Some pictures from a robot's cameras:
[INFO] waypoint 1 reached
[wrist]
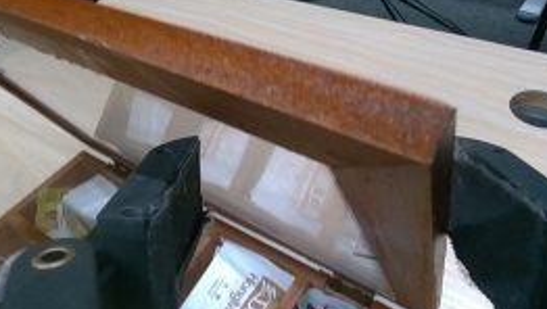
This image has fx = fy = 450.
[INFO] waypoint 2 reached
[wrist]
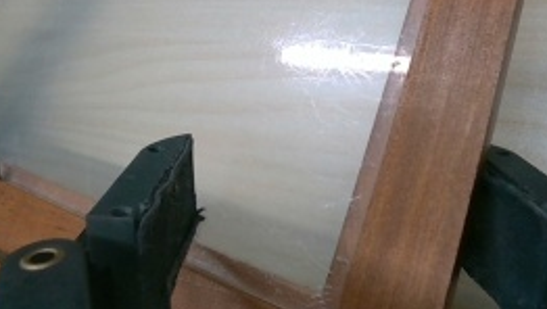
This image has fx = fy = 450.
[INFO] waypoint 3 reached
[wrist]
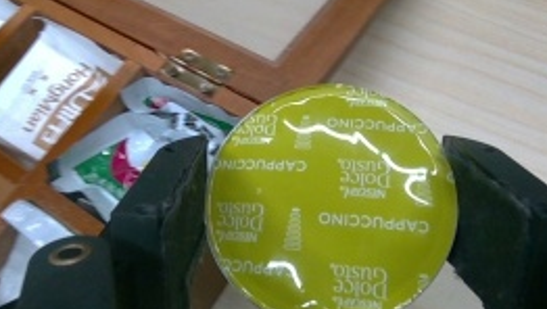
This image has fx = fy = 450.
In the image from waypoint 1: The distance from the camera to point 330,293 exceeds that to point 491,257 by 6.1 inches.
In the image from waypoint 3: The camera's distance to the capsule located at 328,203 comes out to 3.2 inches.
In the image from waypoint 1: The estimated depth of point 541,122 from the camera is 14.5 inches.
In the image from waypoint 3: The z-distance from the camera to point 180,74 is 6.8 inches.
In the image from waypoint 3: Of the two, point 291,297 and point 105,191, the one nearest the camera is point 291,297.
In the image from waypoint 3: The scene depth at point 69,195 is 6.2 inches.
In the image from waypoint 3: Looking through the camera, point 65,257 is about 2.7 inches away.
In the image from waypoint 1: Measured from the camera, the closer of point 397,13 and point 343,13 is point 343,13.
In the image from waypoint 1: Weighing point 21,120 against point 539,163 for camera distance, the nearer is point 539,163.
